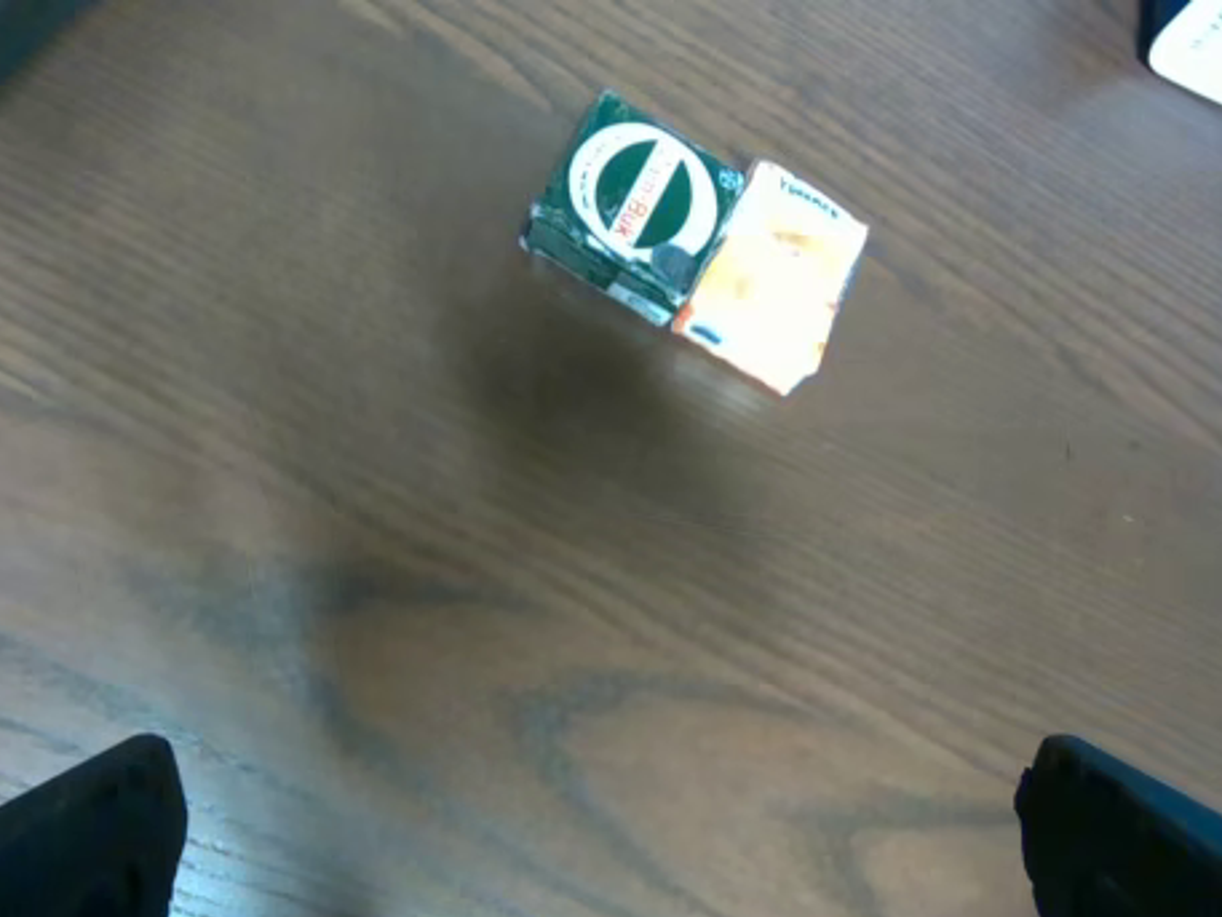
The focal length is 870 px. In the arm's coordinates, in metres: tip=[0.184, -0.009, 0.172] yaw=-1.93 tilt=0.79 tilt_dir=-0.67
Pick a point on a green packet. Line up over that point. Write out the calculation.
Green packet: at (637, 199)
Going straight down, the gripper lands at: (411, 754)
Error right in the picture ≈ 0.063 m
Error up in the picture ≈ 0.189 m
Picture right, in the arm's axes = (cos(yaw), sin(yaw)) = (cos(-1.93), sin(-1.93)) = (-0.352, -0.936)
Picture up, in the arm's axes = (-sin(yaw), cos(yaw)) = (0.936, -0.352)
Move = error right × picture right + error up × picture up = 0.063 × (-0.352, -0.936) + 0.189 × (0.936, -0.352) = (0.155, -0.125) m
New position = tip + move = (0.184, -0.009) + (0.155, -0.125) = (0.339, -0.134) m
Distance to move = √(0.155² + (-0.125)²) = 0.199 m
Already lined up (within 0.02 m)? 0.199 ≥ 0.02, so no
